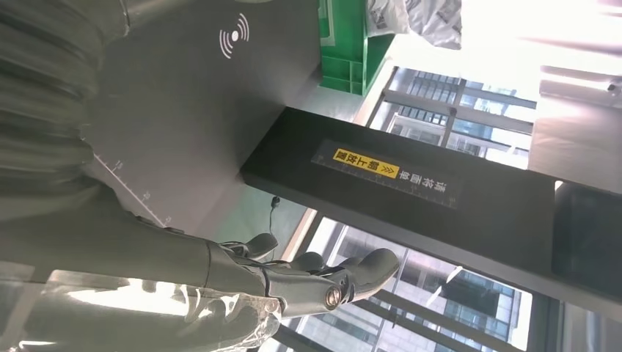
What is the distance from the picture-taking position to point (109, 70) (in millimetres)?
237

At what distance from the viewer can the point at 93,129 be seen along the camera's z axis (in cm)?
23.8
